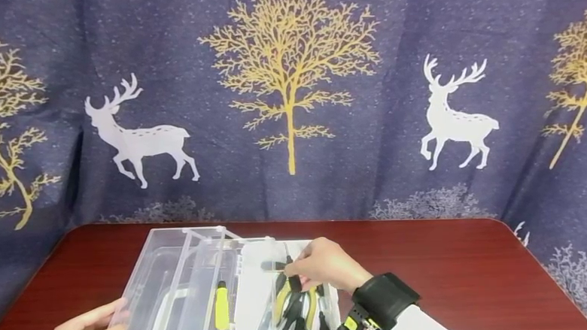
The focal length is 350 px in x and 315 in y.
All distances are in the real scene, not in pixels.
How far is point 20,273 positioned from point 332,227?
612mm

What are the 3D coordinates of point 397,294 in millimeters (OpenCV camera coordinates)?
(115, 160, 372)

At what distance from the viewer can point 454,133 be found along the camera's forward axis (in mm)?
722

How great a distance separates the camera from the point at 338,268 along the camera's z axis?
42.1 centimetres

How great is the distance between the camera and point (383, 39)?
0.608 m

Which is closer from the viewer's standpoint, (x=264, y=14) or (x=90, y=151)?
(x=264, y=14)

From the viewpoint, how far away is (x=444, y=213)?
0.822 m

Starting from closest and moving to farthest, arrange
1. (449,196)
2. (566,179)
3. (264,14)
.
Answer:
(264,14)
(566,179)
(449,196)

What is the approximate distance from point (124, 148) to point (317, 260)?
447 mm

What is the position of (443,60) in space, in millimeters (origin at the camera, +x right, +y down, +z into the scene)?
(271, -208, 651)

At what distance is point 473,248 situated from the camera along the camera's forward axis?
0.767m

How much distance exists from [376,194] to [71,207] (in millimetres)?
658

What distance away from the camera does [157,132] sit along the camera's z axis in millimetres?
684

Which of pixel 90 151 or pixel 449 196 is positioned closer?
pixel 90 151

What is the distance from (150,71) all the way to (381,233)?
61.5cm

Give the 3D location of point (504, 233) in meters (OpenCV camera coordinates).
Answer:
(0.500, 0.180, 0.795)

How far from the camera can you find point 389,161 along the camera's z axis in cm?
74.3

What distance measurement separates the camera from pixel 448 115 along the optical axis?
2.304 ft

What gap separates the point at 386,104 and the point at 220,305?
0.482m

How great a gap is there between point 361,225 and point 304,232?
14.3cm

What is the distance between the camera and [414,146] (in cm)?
73.4

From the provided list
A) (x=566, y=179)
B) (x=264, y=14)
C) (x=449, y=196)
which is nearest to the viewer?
(x=264, y=14)
